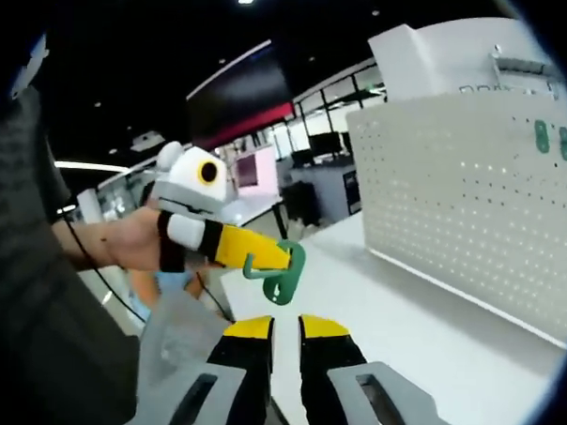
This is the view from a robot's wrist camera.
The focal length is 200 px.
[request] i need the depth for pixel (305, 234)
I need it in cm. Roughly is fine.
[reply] About 265 cm
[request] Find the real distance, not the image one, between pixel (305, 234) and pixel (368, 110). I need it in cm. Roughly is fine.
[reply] About 236 cm
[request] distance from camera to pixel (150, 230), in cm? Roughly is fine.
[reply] About 17 cm
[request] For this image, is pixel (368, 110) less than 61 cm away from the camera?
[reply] Yes
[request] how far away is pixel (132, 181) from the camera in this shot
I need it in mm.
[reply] About 4275 mm
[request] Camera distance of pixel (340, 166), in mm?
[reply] About 2378 mm
